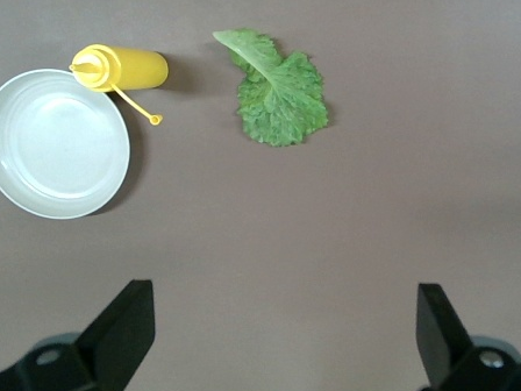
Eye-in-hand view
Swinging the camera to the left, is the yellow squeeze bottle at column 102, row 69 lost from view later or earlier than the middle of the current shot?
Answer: Later.
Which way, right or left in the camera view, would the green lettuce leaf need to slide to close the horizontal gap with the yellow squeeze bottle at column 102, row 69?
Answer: Left.
